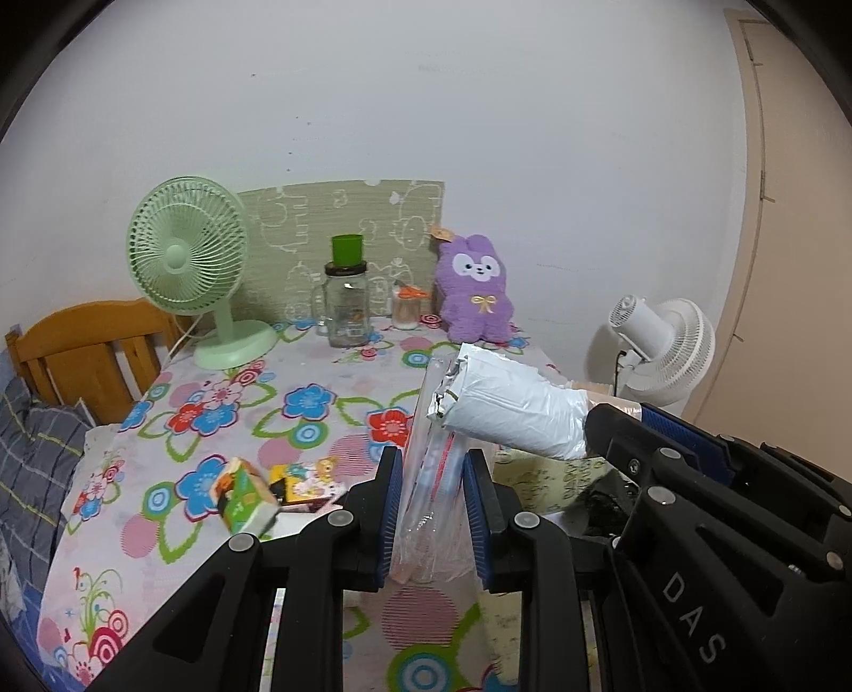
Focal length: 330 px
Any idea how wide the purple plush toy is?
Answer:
116 millimetres
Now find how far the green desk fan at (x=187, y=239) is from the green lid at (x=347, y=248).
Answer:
246 millimetres
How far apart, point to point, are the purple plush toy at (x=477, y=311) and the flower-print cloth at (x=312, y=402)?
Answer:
310 millimetres
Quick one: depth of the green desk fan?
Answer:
320 millimetres
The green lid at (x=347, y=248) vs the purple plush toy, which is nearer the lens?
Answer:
The green lid
